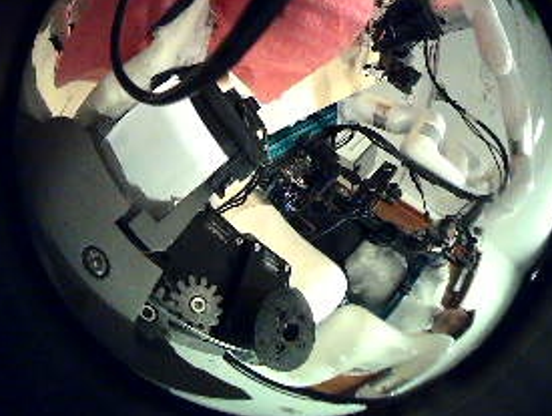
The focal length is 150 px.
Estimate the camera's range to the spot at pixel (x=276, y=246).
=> Around 19.2 centimetres
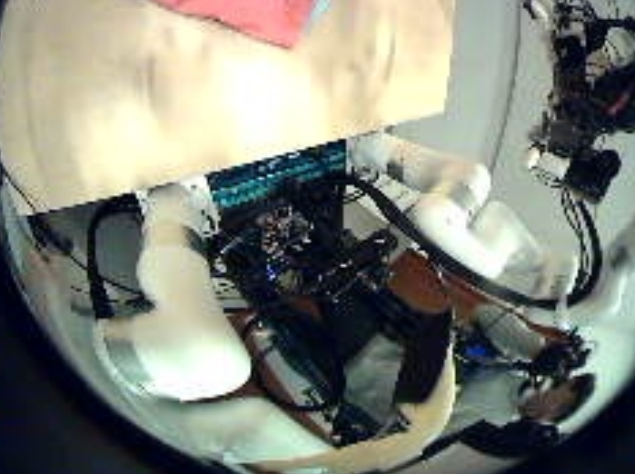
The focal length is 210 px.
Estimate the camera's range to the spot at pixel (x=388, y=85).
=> Around 35.6 centimetres
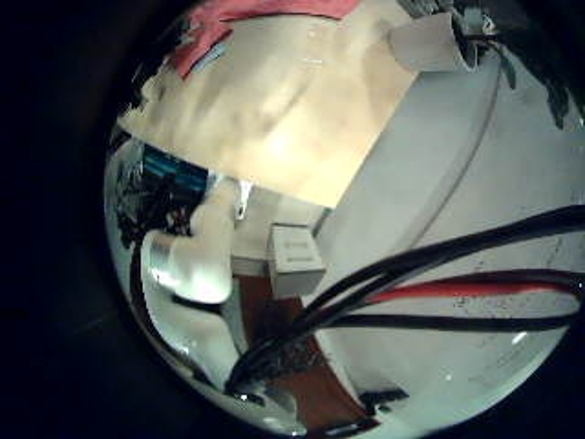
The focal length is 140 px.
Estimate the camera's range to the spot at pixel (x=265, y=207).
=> Around 108.8 centimetres
